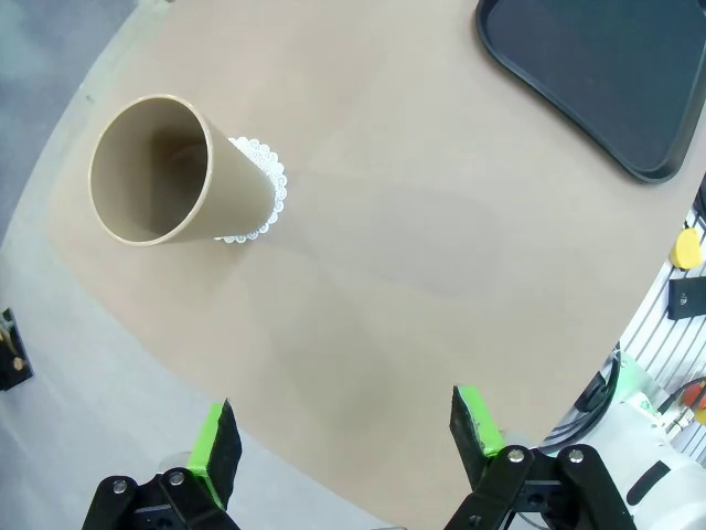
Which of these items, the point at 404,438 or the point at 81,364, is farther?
the point at 81,364

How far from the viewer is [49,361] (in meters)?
1.268

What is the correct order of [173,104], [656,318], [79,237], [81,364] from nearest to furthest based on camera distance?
[173,104] < [79,237] < [656,318] < [81,364]

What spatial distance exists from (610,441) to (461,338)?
27.9 centimetres

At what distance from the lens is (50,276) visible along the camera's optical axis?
1.263 metres

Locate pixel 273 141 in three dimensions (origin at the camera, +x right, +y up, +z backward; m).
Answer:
(-0.064, 0.116, -0.337)

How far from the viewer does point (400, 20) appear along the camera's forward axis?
325mm

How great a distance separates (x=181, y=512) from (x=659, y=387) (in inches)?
24.71

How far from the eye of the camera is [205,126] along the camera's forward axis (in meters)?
0.181

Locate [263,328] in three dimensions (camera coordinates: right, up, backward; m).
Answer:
(-0.073, -0.048, -0.345)

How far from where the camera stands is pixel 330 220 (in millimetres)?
337

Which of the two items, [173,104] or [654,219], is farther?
[654,219]

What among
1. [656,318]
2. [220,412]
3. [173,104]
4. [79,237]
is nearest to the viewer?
[220,412]

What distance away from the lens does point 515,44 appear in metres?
0.314

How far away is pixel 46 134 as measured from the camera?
1.243 meters

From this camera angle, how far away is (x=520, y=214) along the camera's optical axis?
0.327 metres

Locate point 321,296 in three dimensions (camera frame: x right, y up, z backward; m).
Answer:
(-0.021, -0.019, -0.340)

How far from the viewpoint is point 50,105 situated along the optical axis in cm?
123.2

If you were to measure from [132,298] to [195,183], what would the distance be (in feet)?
0.451

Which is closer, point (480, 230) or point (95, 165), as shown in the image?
point (95, 165)

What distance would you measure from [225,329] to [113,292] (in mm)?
129

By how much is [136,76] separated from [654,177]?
0.536 meters

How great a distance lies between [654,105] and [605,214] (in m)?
0.149
